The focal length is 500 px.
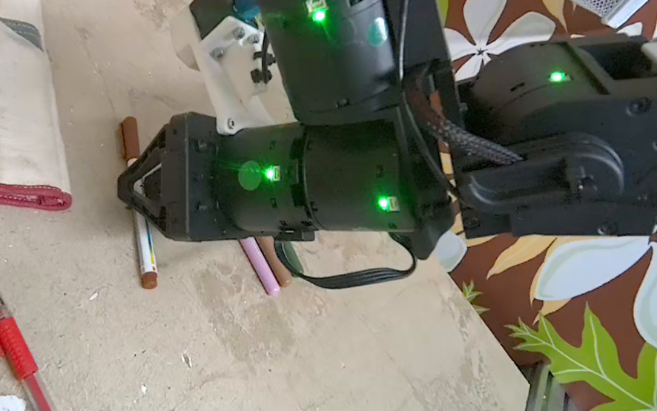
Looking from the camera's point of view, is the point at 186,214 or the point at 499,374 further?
the point at 499,374

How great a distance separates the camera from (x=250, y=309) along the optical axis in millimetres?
369

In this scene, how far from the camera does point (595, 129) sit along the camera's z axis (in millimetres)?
198

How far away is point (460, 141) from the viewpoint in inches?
7.90

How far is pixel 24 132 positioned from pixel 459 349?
47.5cm

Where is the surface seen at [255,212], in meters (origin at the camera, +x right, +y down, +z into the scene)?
(-0.041, 0.004, 0.265)

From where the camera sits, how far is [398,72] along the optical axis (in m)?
0.208

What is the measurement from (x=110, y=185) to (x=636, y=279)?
59.2cm

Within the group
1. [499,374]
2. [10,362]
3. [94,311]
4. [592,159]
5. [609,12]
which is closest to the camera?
[592,159]

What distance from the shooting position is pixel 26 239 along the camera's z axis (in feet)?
0.853

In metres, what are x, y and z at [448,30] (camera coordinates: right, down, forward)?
(0.140, -0.206, 0.682)

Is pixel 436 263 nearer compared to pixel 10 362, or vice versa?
pixel 10 362

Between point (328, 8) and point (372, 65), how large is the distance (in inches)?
1.08

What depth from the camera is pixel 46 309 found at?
248 millimetres

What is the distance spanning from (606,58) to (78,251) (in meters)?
0.277

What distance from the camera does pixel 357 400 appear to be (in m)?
0.403

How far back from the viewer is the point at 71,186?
30.4 centimetres

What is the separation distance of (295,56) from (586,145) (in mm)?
108

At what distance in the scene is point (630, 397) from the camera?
0.677 m

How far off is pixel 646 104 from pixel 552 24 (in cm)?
48.7

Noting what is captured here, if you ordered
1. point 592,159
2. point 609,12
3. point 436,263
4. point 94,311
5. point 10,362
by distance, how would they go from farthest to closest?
point 436,263 → point 609,12 → point 94,311 → point 10,362 → point 592,159

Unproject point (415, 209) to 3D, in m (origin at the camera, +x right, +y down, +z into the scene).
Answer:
(0.035, 0.002, 0.233)

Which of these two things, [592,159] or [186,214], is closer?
[592,159]
